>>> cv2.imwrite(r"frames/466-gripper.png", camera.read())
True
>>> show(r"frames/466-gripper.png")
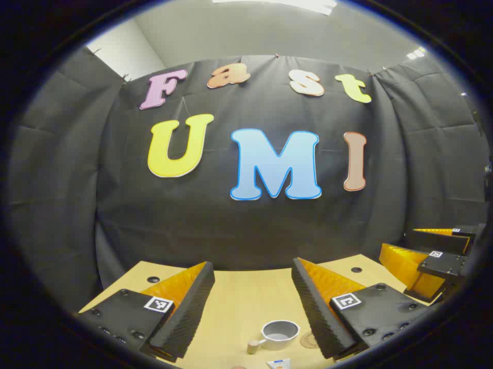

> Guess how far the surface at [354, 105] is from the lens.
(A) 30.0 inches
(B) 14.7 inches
(A)
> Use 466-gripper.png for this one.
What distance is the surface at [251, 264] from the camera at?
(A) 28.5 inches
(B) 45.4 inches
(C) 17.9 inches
(A)
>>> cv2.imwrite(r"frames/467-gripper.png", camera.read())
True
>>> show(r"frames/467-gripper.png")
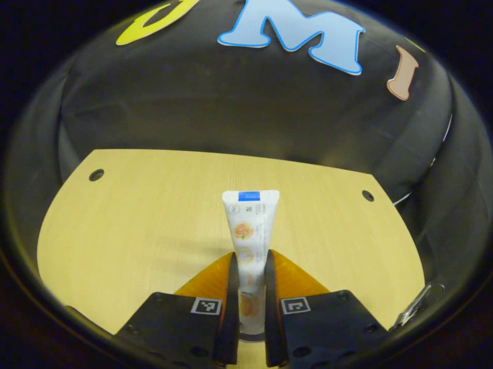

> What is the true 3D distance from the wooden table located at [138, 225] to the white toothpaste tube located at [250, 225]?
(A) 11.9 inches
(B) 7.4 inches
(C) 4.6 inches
(A)
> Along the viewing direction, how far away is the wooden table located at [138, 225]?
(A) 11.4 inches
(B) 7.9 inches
(A)
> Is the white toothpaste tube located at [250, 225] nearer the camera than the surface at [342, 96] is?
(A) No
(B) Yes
(B)
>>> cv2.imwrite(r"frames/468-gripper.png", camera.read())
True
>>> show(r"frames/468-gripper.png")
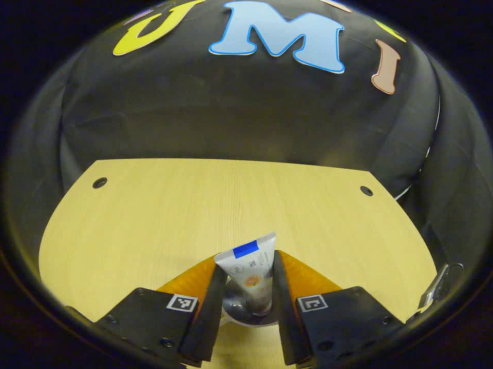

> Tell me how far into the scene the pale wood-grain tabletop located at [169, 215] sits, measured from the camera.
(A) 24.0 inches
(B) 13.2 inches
(B)
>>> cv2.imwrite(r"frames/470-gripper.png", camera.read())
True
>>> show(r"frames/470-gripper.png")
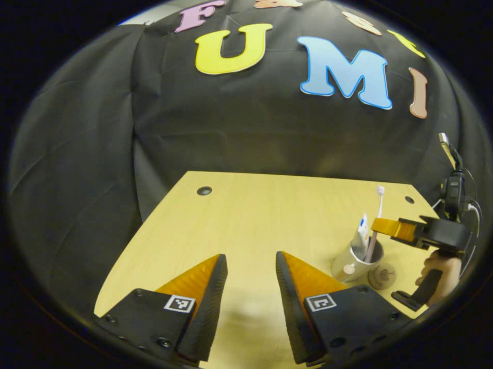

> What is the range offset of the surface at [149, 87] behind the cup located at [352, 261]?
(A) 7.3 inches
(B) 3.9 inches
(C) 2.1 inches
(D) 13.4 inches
(D)
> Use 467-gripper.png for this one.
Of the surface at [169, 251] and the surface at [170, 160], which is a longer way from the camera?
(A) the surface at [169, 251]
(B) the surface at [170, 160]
(B)
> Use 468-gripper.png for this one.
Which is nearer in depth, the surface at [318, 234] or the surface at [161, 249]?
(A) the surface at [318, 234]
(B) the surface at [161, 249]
(B)
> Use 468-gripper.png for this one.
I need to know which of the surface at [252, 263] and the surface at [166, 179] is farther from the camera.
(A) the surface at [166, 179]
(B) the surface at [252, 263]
(A)
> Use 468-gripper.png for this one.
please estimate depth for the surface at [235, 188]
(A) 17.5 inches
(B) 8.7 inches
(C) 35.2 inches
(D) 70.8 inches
(A)
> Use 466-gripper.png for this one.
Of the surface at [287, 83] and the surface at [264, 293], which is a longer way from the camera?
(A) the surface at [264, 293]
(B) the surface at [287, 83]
(B)
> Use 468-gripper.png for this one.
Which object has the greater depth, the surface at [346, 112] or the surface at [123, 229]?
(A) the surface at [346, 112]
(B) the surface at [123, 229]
(A)
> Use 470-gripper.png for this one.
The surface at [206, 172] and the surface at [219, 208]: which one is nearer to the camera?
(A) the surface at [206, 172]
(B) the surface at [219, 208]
(B)
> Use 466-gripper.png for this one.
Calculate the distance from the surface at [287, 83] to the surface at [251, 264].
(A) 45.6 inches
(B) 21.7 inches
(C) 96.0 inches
(A)
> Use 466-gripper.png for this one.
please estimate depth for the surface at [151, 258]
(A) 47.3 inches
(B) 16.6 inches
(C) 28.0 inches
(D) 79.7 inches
(C)
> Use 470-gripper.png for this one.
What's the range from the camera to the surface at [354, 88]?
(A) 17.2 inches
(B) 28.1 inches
(A)
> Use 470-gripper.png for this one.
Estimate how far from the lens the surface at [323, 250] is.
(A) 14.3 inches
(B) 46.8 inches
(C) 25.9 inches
(A)
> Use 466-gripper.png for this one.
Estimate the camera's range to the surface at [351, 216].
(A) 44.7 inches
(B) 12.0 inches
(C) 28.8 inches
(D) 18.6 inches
(C)
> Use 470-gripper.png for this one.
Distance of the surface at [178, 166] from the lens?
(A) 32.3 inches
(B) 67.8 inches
(A)
